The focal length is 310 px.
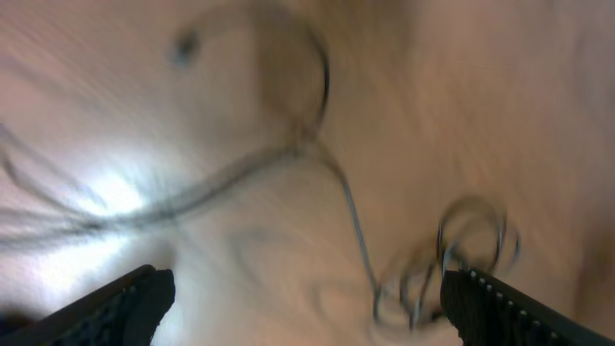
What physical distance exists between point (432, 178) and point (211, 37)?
0.30 m

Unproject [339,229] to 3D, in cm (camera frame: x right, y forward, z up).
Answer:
(3.4, 36.3, -6.5)

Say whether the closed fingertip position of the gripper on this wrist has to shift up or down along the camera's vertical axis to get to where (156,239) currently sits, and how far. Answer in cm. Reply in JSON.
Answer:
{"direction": "down", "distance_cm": 3.1}

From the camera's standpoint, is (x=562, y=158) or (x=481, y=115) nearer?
(x=481, y=115)

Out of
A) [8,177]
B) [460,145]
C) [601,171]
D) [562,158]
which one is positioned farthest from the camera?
[601,171]

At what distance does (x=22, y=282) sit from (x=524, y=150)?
1.937ft

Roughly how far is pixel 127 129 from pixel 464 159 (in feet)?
1.26

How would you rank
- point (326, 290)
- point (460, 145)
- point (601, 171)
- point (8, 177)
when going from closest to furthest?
1. point (8, 177)
2. point (326, 290)
3. point (460, 145)
4. point (601, 171)

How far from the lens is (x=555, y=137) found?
0.44 meters

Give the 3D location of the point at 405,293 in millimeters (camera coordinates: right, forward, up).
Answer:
(124, 407, -157)

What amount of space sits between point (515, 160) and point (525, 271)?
176 mm

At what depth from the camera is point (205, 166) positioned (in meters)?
0.31

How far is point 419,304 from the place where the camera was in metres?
0.42

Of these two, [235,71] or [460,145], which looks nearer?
[235,71]

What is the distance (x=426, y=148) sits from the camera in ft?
1.25

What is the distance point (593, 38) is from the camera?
43.5 centimetres

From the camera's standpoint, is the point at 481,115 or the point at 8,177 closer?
the point at 8,177

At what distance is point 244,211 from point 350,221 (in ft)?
0.40

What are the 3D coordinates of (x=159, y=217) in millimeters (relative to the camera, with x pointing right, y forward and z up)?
(-147, 303, -43)

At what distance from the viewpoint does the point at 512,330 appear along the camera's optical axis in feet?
0.24

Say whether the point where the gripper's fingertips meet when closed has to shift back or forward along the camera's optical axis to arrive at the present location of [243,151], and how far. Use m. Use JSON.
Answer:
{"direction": "forward", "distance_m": 0.222}

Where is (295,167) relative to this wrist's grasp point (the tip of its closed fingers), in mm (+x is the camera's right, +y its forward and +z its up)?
(-15, 241, 40)

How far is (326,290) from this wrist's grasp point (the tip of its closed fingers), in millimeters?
296

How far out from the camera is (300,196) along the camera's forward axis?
343 millimetres

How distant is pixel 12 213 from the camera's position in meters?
0.27

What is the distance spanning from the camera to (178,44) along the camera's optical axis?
284 millimetres

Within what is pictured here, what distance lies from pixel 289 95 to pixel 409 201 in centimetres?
19.5
